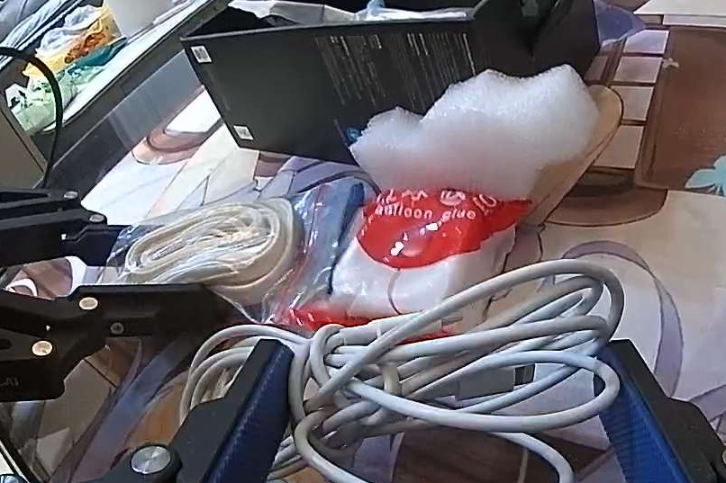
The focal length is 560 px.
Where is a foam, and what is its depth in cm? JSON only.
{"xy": [491, 136], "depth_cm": 16.7}
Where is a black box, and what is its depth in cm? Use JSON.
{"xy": [291, 91], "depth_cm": 24.1}
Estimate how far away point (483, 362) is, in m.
0.118
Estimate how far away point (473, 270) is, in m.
0.170
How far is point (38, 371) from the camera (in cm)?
13.1
